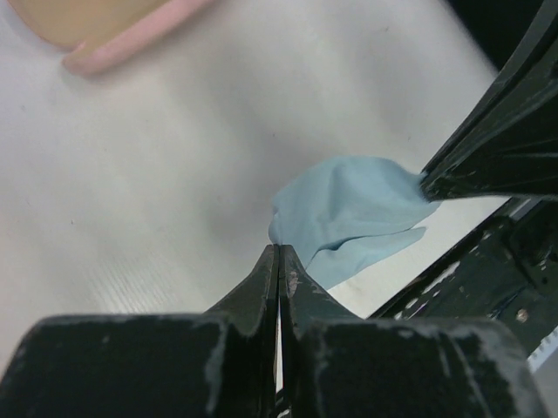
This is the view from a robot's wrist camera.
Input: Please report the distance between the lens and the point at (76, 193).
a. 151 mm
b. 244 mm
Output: b
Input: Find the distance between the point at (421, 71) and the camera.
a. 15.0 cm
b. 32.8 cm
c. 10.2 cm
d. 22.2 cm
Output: b
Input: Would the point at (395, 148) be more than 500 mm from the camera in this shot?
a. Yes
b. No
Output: b
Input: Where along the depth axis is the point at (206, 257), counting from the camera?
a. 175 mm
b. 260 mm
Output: b
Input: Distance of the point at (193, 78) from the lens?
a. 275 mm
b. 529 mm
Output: a
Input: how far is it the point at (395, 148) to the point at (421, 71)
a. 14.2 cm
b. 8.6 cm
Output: b
